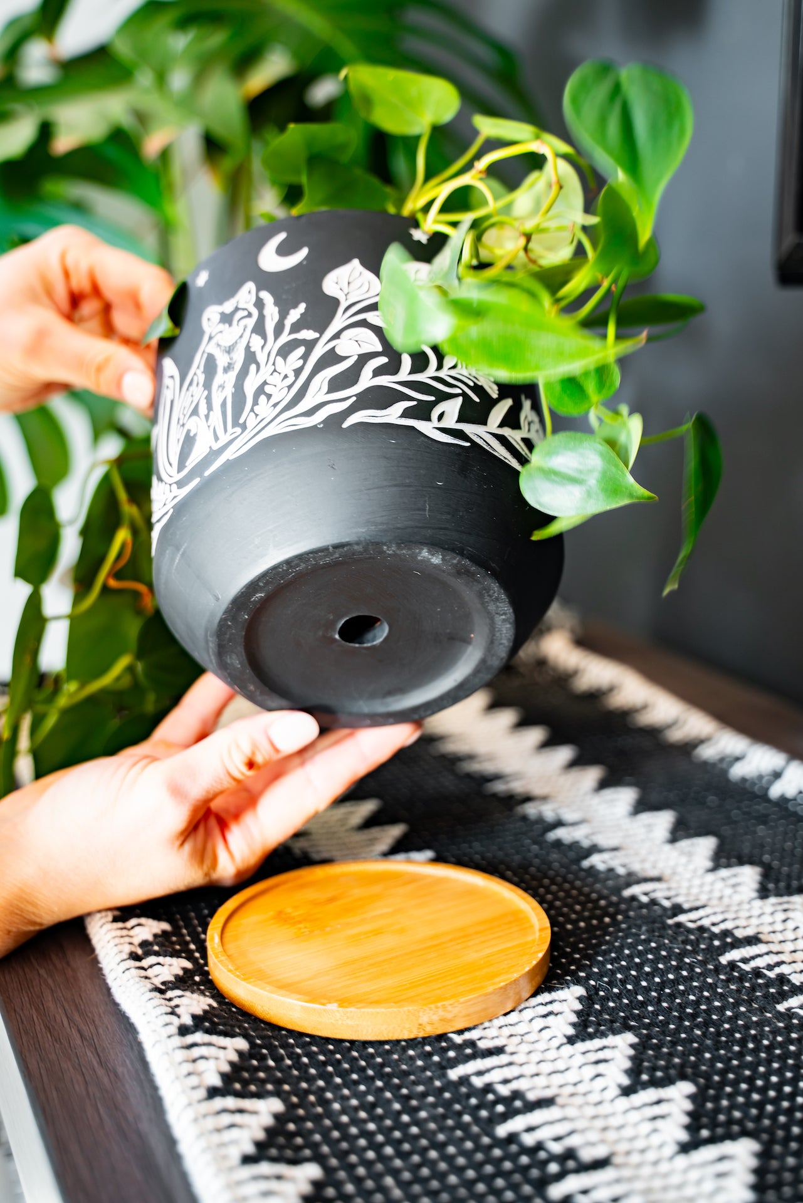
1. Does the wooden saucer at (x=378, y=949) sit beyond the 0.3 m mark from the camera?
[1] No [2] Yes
2
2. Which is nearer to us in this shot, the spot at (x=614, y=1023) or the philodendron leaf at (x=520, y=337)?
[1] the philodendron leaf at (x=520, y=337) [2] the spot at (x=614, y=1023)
1
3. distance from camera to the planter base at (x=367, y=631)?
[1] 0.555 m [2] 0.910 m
1
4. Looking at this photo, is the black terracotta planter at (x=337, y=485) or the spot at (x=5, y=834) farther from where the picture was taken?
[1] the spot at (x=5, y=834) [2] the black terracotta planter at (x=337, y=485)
1
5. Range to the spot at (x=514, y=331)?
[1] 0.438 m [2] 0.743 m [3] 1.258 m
1
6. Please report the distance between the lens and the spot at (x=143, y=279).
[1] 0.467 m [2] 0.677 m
2
